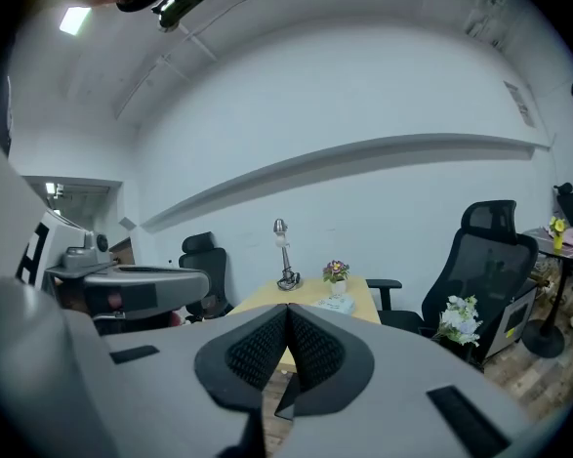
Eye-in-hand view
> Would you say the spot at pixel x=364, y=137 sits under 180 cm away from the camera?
yep
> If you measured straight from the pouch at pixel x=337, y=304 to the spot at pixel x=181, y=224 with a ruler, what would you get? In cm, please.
164.8 cm
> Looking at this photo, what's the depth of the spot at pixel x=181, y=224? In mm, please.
1400 mm
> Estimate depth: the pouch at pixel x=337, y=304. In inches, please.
17.9 in
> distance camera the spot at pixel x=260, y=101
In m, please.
0.901 m
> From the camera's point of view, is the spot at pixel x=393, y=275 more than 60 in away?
nope
